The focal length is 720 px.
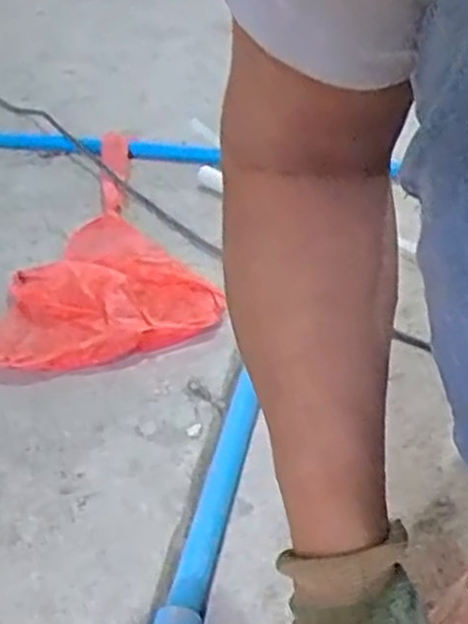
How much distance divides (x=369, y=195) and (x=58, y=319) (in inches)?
18.34

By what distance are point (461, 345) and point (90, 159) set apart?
84.9 centimetres

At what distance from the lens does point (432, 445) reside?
24.15 inches

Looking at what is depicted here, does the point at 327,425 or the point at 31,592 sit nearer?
the point at 327,425

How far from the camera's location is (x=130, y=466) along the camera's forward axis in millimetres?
601

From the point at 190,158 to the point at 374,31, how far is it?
81.0 centimetres

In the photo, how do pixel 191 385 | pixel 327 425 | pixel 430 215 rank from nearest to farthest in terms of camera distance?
pixel 430 215 → pixel 327 425 → pixel 191 385

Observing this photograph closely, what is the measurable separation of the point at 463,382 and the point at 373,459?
0.064 m

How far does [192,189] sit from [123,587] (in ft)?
1.962

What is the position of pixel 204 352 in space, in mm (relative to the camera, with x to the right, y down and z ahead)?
(-29, 42, 722)

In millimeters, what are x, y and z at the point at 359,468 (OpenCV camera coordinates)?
(56, 70, 311)

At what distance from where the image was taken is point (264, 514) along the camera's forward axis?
56.0 centimetres

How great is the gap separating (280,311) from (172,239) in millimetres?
572

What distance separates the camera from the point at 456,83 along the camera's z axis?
0.653 ft

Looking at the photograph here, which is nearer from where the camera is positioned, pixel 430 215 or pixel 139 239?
pixel 430 215

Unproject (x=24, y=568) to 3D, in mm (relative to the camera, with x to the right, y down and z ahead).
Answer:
(-161, 198, 534)

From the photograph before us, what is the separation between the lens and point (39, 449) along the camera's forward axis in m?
0.620

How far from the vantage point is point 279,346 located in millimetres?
326

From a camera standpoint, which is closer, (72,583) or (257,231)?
(257,231)

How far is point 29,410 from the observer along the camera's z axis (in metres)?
0.657

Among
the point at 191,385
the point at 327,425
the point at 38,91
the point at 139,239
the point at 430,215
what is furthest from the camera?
the point at 38,91

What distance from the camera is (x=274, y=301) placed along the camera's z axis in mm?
330

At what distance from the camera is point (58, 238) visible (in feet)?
2.934
